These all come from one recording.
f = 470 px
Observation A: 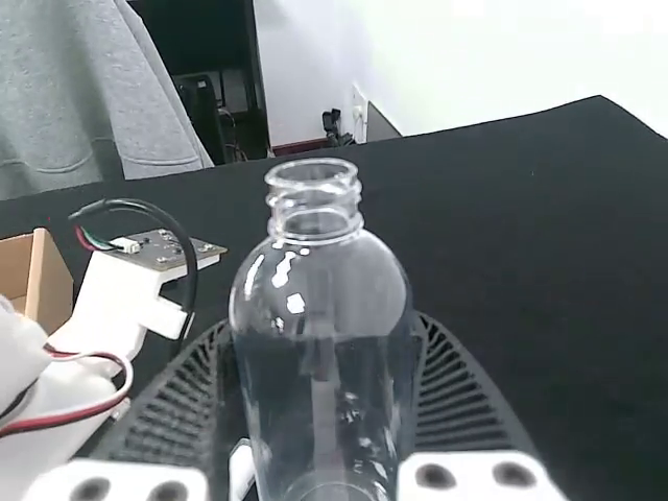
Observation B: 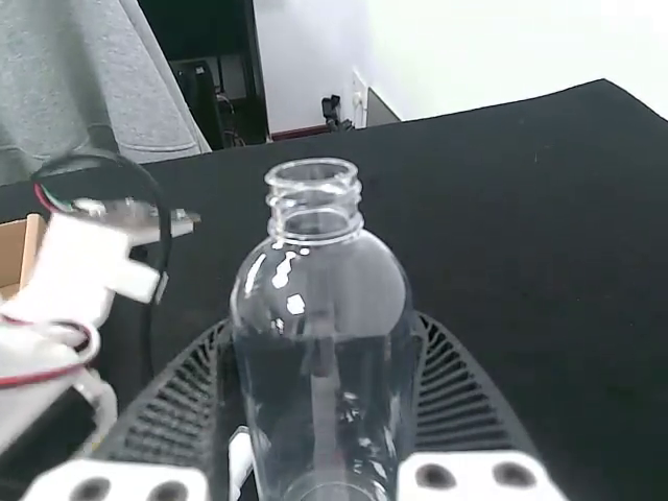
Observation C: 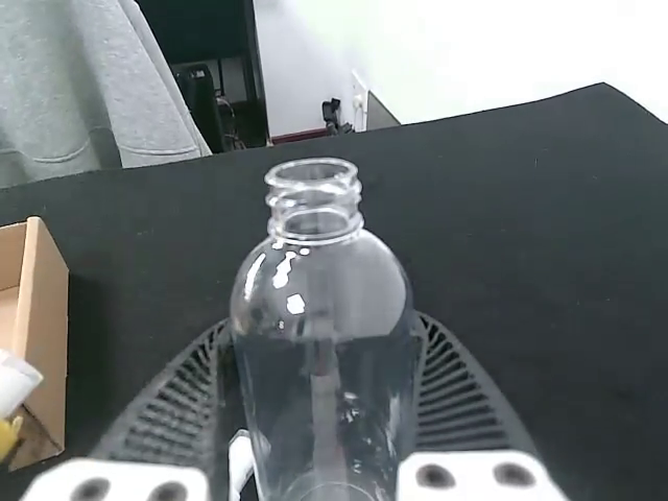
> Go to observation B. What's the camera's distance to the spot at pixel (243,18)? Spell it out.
One hundred eighteen centimetres
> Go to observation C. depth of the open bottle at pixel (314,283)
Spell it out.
Ten centimetres
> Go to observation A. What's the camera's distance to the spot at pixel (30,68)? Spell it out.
Fifty-six centimetres
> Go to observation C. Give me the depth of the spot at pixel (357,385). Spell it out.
Eleven centimetres
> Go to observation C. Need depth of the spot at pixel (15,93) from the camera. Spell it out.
Fifty-six centimetres
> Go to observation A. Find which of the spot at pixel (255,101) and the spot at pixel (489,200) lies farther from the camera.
The spot at pixel (255,101)
